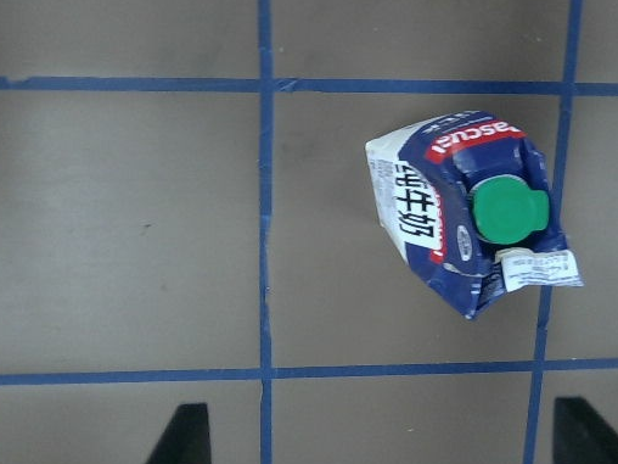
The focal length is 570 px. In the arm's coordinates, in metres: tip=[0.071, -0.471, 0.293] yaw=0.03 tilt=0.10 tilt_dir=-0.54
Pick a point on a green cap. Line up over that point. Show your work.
Green cap: pixel (510, 211)
Going straight down, the gripper lands at: (323, 226)
Gap right in the picture: about 0.077 m
Gap up in the picture: about 0.039 m
Picture right, in the arm's axes = (cos(yaw), sin(yaw)) = (cos(0.03), sin(0.03)) = (1.000, 0.030)
Picture up, in the arm's axes = (-sin(yaw), cos(yaw)) = (-0.030, 1.000)
Move = gap right * picture right + gap up * picture up = 0.077 * (1.000, 0.030) + 0.039 * (-0.030, 1.000) = (0.076, 0.041) m
New position = tip + move = (0.071, -0.471) + (0.076, 0.041) = (0.147, -0.430) m
Length of the move = sqrt(0.076^2 + 0.041^2) = 0.086 m
Lined up to begin with (within 0.02 m)? 0.086 >= 0.02, so no
